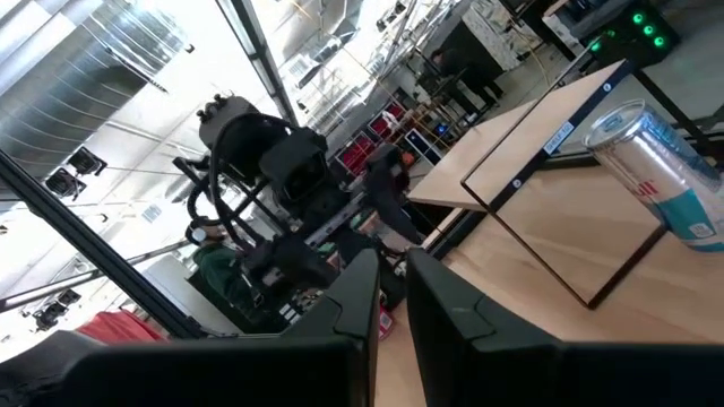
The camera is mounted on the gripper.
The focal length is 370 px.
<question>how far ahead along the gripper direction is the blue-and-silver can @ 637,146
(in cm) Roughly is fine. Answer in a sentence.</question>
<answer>Depth-wise, along the approach, the blue-and-silver can @ 637,146 lies in front of the fingers by 18 cm.</answer>
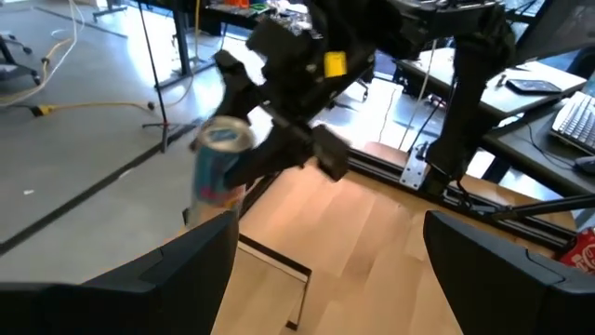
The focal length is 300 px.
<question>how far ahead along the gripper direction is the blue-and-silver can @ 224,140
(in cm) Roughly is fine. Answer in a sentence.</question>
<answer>Depth-wise, along the approach, the blue-and-silver can @ 224,140 lies in front of the fingers by 17 cm.</answer>
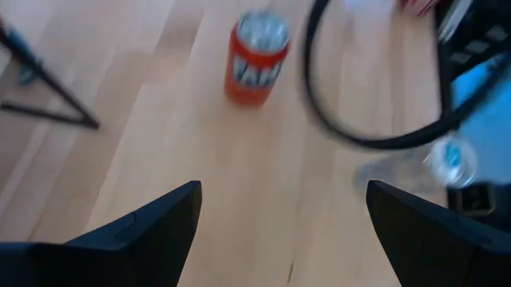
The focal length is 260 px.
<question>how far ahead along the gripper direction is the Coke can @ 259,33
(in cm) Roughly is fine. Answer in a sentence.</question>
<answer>Depth-wise, along the approach, the Coke can @ 259,33 lies in front of the fingers by 19 cm.</answer>
